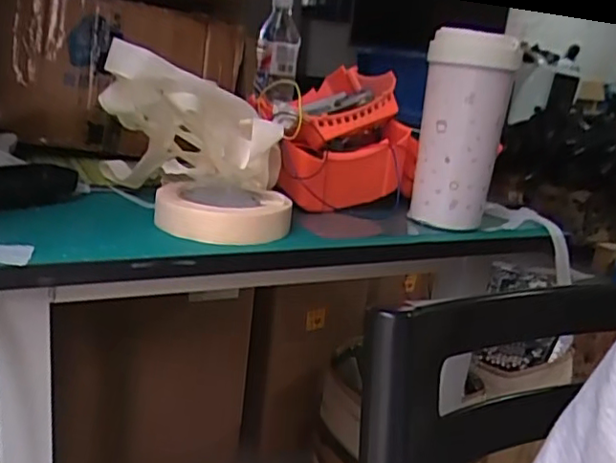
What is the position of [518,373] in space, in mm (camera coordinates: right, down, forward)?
(141, 95, 401)

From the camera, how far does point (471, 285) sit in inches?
26.35

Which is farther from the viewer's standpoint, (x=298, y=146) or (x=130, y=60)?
(x=298, y=146)

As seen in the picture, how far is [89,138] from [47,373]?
0.977 ft

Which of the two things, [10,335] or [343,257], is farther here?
[343,257]

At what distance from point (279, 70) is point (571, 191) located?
211.5cm

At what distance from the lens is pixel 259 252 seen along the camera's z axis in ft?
1.512

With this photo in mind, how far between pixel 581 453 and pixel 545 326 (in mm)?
167

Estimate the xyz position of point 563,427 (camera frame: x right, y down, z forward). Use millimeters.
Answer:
(111, 85, 260)

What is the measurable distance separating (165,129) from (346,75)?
215mm

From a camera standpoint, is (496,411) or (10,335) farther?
(10,335)

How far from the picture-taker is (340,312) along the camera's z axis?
1264 mm

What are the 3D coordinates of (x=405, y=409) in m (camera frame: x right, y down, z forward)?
(0.052, 0.096, 0.323)

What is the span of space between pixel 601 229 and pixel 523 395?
2.571 metres

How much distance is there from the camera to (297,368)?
4.117 feet

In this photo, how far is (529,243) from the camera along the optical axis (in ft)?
1.956

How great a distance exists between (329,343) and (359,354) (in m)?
0.134

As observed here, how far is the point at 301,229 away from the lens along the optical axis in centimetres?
53.6

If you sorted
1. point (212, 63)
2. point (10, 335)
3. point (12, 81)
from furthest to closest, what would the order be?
point (212, 63) > point (12, 81) > point (10, 335)

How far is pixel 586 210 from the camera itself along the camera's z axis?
8.747 ft

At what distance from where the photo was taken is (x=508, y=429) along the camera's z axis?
387mm

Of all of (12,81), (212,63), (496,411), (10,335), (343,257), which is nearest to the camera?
(496,411)

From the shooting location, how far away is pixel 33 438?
0.483 metres
